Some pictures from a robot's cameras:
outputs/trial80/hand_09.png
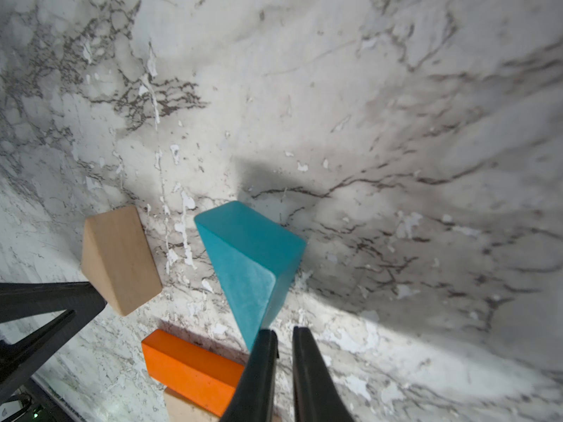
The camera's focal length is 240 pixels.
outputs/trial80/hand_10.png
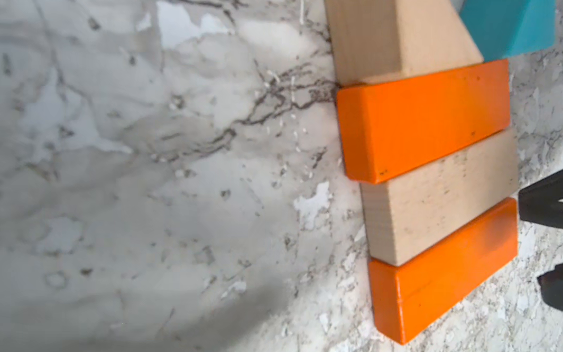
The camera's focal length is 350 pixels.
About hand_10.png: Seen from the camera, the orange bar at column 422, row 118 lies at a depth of 114 mm.
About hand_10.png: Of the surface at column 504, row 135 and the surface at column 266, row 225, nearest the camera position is the surface at column 266, row 225.
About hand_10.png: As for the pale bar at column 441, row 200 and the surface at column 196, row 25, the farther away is the pale bar at column 441, row 200.
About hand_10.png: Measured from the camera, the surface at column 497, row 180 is 145 mm away.
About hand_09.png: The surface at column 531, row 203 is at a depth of 70 mm.
